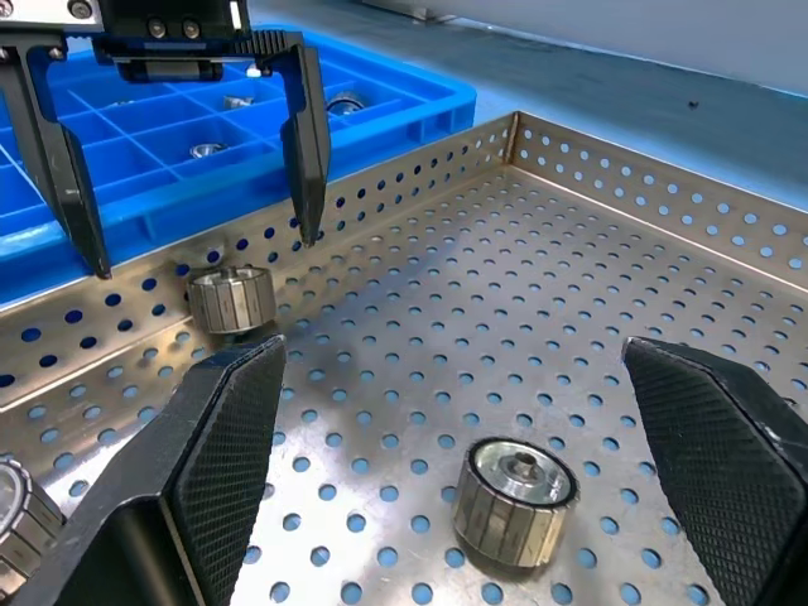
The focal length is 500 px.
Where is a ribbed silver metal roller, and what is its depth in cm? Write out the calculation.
Pixel: (518, 493)
Opposite edges: (487, 555), (535, 447)
Size in pixels = √((535 - 487)² + (555 - 447)²) = 118 px
True size ≈ 3.7 cm
Depth = focal length · true size / size in pixels = 500 · 3.7 / 118 = 15.7 cm
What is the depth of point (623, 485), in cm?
17.5
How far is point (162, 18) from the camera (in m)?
0.163
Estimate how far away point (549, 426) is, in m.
0.193
